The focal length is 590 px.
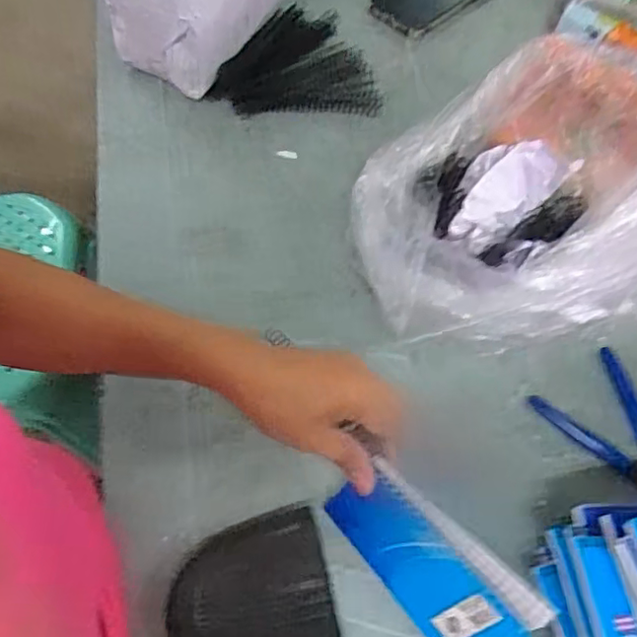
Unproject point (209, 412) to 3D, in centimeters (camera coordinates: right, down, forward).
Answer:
(-8.4, 7.2, 45.8)

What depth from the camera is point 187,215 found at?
1.806ft

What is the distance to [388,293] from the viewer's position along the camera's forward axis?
17.33 inches

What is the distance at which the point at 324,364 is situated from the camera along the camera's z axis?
35.7cm

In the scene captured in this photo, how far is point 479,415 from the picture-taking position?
478 mm

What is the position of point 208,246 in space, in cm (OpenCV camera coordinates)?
(-10.0, -6.6, 53.2)

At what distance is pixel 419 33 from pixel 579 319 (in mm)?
408

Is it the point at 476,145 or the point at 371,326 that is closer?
the point at 371,326

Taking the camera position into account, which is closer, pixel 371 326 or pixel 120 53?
pixel 371 326

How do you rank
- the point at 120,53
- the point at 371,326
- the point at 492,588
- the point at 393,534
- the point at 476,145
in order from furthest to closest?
1. the point at 120,53
2. the point at 476,145
3. the point at 371,326
4. the point at 393,534
5. the point at 492,588

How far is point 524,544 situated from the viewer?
431 mm

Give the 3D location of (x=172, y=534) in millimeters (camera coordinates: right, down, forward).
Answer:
(-103, 150, 422)

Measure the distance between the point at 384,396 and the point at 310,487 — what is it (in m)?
0.124

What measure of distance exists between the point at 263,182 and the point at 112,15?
0.234 meters

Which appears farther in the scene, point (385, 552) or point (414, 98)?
point (414, 98)

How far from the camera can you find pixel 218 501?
43.8cm

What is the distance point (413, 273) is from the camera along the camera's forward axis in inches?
18.04

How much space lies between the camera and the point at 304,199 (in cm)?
55.8

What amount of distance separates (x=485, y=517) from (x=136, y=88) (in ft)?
1.759

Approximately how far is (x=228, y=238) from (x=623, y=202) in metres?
0.330

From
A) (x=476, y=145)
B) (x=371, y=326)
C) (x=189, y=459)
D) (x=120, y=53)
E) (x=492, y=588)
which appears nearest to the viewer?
(x=492, y=588)

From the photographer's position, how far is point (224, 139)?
595 mm

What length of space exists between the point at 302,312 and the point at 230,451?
0.427 ft
